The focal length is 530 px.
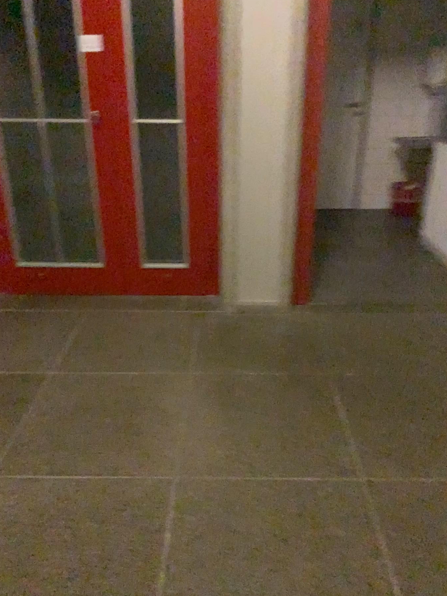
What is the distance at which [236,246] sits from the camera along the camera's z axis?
3005 millimetres

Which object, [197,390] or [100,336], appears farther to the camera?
[100,336]

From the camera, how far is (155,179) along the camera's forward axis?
3.12m

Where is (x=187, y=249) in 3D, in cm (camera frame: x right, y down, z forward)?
(-23, -30, 329)

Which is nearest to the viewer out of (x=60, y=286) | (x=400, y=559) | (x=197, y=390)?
(x=400, y=559)

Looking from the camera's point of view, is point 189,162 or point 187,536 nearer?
point 187,536

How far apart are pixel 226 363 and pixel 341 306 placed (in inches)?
36.9

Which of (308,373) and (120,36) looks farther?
(120,36)

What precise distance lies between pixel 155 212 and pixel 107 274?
1.66 feet

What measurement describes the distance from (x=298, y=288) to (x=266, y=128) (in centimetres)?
99

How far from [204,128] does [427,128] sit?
2237 mm

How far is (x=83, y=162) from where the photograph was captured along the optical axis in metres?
3.07

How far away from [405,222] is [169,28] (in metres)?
2.91

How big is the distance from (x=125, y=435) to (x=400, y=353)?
4.74 feet

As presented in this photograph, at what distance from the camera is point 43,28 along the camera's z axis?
279 centimetres

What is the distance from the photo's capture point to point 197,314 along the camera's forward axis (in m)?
3.10

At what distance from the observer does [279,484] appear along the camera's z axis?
73.5 inches

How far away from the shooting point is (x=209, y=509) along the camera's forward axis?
1.77 m

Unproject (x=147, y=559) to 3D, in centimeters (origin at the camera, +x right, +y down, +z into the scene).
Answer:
(-23, 78, 160)

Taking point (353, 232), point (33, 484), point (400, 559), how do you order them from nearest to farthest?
point (400, 559) → point (33, 484) → point (353, 232)

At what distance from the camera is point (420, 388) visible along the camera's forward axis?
2413mm

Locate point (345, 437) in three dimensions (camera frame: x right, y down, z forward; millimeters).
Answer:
(486, 555, 2096)

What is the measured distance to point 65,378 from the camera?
97.9 inches
